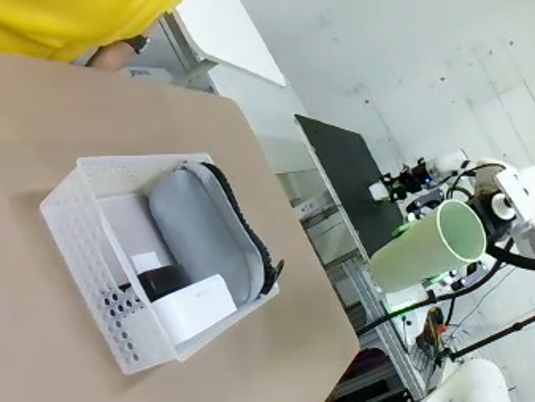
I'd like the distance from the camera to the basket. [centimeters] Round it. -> approximately 51 cm
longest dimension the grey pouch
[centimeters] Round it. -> approximately 18 cm
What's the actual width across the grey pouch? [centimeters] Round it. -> approximately 10 cm
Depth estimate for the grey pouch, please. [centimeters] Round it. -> approximately 70 cm
